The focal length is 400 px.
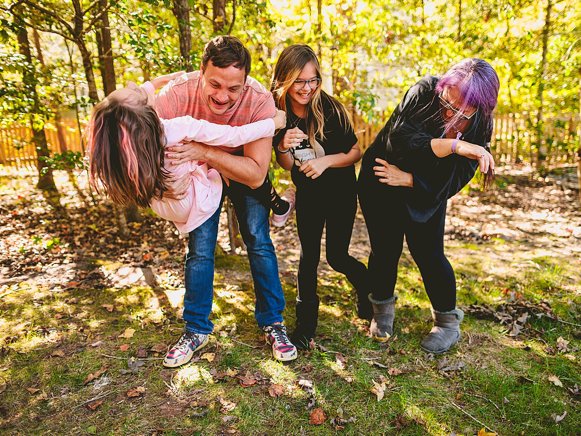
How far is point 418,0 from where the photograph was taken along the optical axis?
6925 millimetres

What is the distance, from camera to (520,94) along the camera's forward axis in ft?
26.7

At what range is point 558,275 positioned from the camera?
142 inches

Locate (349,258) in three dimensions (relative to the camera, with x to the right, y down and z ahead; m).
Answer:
(0.41, 0.28, 2.74)

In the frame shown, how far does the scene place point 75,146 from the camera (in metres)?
11.3

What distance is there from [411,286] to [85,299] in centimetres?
280

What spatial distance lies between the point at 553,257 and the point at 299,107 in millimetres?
3366

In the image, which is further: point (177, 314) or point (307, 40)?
point (307, 40)

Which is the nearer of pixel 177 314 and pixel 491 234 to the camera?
pixel 177 314

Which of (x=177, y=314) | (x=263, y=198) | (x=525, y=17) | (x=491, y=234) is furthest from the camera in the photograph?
(x=525, y=17)

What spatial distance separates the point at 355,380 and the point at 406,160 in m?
1.33

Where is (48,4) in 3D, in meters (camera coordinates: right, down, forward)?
(-2.22, -1.96, 3.76)

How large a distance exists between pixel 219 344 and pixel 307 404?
0.79 metres

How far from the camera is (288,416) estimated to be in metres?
2.11

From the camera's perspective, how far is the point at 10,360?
8.27 feet

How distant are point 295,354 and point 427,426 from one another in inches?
33.9

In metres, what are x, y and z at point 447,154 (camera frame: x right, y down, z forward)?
(0.86, -0.34, 2.15)

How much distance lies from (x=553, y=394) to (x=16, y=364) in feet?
10.3

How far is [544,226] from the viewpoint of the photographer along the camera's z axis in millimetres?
5371

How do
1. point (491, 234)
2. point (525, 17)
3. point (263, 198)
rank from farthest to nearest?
point (525, 17), point (491, 234), point (263, 198)

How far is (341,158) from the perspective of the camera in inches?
99.1

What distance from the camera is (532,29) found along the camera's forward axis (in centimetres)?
799

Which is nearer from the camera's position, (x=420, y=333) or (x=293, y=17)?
(x=420, y=333)
